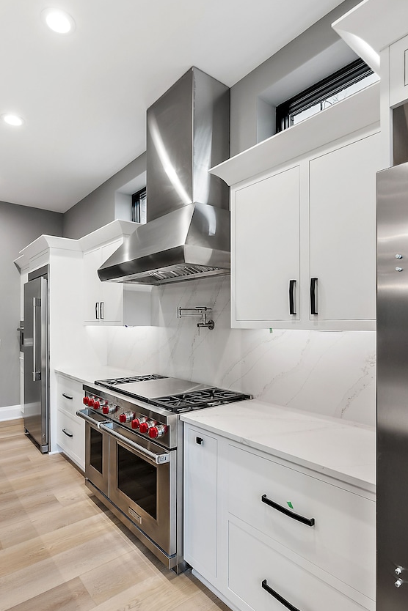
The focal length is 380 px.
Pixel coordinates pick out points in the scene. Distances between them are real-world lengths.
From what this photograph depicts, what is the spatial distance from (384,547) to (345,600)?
430 mm

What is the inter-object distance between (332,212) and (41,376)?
3385 mm

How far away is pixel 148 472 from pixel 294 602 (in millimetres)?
974

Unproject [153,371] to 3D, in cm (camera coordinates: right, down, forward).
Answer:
(-45, 59, 342)

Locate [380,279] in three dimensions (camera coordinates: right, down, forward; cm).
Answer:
(47, -7, 104)

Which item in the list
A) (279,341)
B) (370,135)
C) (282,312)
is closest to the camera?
(370,135)

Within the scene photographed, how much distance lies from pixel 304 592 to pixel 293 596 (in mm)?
63

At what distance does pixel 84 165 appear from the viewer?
3.88m

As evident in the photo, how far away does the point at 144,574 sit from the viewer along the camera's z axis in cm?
200

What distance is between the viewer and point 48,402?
3.89 metres

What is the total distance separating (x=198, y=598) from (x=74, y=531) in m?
1.00

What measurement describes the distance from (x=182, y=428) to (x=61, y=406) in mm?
2245

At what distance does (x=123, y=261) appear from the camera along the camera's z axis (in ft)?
9.01

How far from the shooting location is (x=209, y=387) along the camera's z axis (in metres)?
2.68

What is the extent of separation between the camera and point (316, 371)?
2.07 m

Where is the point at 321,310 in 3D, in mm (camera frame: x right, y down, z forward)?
(526, 23, 1743)

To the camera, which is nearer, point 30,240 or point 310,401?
point 310,401

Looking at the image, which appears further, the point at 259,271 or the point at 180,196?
the point at 180,196

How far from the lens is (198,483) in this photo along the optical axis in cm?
190

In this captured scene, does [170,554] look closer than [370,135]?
No

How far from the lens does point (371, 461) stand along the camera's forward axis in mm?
1394

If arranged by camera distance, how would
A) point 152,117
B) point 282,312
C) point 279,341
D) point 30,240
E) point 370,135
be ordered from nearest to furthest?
1. point 370,135
2. point 282,312
3. point 279,341
4. point 152,117
5. point 30,240

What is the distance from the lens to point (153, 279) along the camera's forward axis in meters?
3.07
